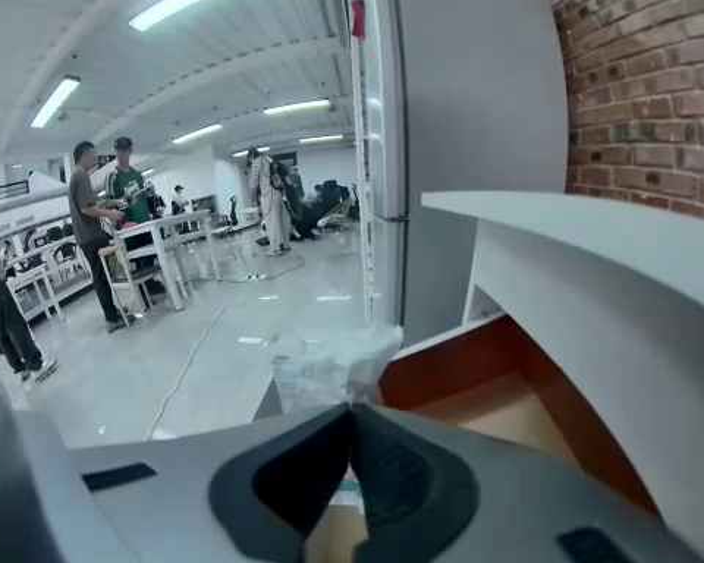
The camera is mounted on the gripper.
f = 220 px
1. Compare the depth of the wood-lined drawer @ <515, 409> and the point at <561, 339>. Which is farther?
the wood-lined drawer @ <515, 409>
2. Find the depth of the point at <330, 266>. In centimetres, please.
248 centimetres
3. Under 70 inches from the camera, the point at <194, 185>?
nope
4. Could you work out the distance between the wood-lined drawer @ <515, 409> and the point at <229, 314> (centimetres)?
179 centimetres
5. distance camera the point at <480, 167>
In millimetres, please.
453 millimetres
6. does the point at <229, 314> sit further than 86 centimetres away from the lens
yep
